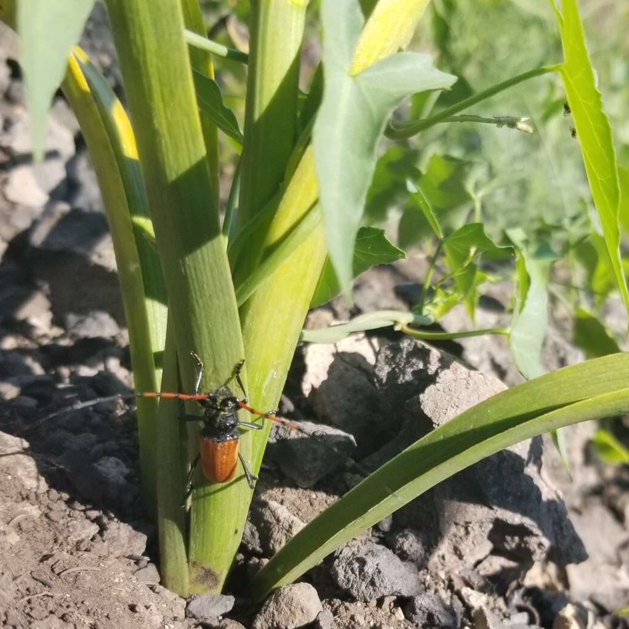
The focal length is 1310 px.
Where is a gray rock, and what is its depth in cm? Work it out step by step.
Position in the image: (488, 485)
Endpoints: (390, 346), (538, 561)
Span in the image = sqrt((538 - 390)^2 + (561 - 346)^2) = 261 px
Actual span ≈ 5.7 cm
Distance from the camera = focal length * actual span / span in the image = 1310 * 5.7 / 261 = 28.6 cm
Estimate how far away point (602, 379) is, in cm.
22.6
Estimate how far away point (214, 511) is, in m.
0.250
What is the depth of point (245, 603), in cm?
26.7
